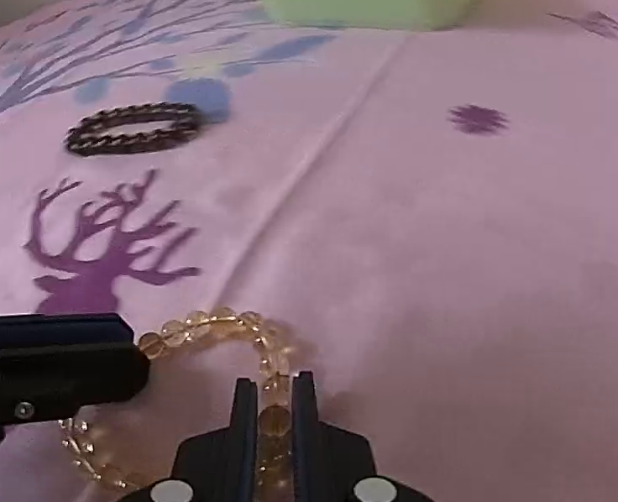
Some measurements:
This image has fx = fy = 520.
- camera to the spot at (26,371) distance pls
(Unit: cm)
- That's 11.1 centimetres.
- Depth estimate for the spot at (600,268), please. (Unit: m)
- About 0.143 metres.
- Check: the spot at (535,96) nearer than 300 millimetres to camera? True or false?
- True
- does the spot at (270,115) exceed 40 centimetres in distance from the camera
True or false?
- False
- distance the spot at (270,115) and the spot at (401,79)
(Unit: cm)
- Close to 7.0 centimetres.
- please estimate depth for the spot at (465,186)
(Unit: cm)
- That's 18.0 centimetres.
